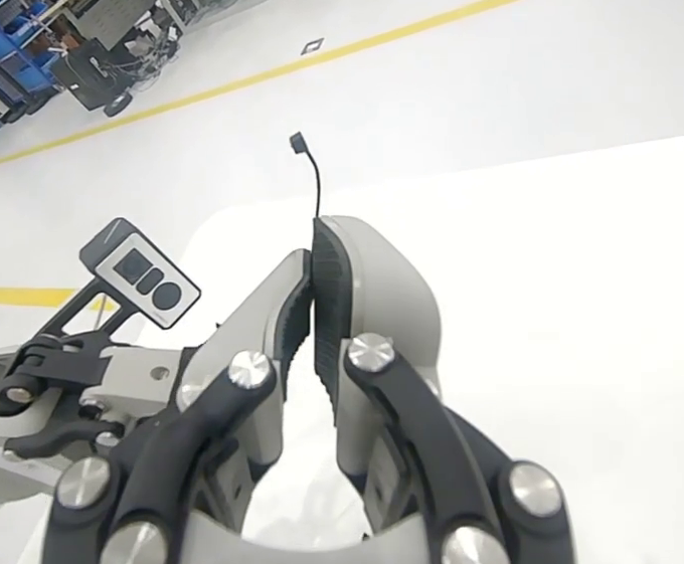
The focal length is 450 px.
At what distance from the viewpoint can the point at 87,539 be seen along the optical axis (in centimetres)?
6.4

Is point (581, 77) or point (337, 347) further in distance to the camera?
point (581, 77)

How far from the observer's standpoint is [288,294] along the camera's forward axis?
10.8 cm

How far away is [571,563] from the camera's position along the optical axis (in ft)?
0.223

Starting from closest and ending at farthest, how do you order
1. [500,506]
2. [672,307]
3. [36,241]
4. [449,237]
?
1. [500,506]
2. [672,307]
3. [449,237]
4. [36,241]

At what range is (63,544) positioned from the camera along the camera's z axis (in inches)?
2.51

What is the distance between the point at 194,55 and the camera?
10.357ft

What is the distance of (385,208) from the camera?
46.2 cm

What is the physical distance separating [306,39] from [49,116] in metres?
2.936

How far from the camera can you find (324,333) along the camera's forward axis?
0.118 meters

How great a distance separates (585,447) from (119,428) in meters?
0.255

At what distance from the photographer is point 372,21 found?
2242 millimetres

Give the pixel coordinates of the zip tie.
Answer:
(316,183)

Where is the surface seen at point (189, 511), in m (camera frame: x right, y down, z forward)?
(-0.023, 0.034, 0.069)

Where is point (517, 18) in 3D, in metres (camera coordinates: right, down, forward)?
(0.689, -1.055, 1.747)

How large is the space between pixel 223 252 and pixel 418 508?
1.651 feet

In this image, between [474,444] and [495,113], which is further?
[495,113]

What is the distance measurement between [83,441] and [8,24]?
5.374 m
